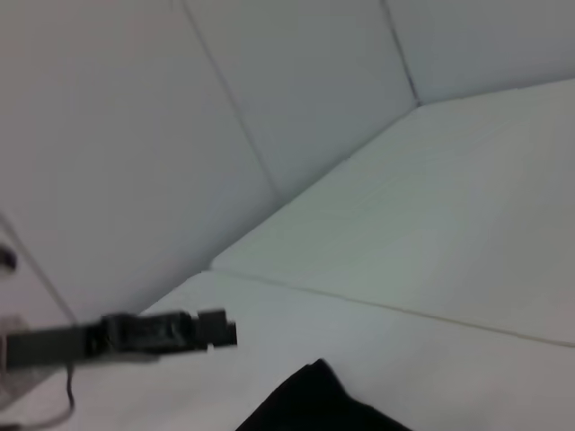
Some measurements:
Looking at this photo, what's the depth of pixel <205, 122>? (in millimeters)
867 millimeters
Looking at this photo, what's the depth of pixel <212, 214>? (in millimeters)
890 millimeters
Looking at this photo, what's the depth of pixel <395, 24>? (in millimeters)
1047 millimeters
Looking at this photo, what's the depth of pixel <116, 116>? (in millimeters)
785 millimeters
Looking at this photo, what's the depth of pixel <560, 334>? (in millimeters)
413 millimeters
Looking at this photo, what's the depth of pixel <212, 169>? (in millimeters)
882 millimeters
